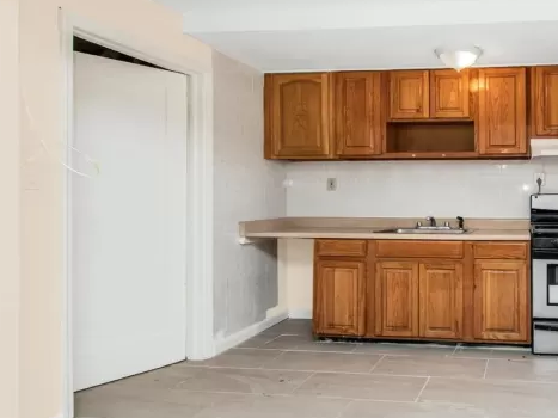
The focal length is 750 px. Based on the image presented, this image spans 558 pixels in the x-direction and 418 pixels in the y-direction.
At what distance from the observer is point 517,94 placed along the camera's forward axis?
521 centimetres

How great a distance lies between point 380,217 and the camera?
594cm

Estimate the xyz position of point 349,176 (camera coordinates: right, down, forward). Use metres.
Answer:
(0.57, -0.27, 6.04)

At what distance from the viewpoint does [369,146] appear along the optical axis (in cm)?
554

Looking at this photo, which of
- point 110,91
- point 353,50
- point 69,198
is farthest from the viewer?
point 353,50

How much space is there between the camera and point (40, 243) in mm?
3185

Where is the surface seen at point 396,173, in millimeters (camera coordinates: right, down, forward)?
(934, -281, 5911)

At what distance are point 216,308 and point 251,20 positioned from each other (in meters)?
1.82

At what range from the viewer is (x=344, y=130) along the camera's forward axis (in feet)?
18.4

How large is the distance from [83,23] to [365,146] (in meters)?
2.59

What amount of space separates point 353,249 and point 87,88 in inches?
84.7

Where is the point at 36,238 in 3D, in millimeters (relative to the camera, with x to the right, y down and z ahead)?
(-996, 121, 3164)

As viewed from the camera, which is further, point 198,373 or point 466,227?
point 466,227

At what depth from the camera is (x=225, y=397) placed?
3.87 m

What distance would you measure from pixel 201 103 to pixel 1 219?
223 centimetres

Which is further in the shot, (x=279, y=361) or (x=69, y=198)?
(x=279, y=361)

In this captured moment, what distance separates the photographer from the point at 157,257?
453 centimetres

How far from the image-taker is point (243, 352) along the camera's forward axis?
4.93 meters

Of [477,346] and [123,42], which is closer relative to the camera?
[123,42]

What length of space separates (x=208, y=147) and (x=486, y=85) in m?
2.06

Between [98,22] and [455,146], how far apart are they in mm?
3009

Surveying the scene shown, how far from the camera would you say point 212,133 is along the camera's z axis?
4.79m

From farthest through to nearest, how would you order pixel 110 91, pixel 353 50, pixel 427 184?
pixel 427 184, pixel 353 50, pixel 110 91
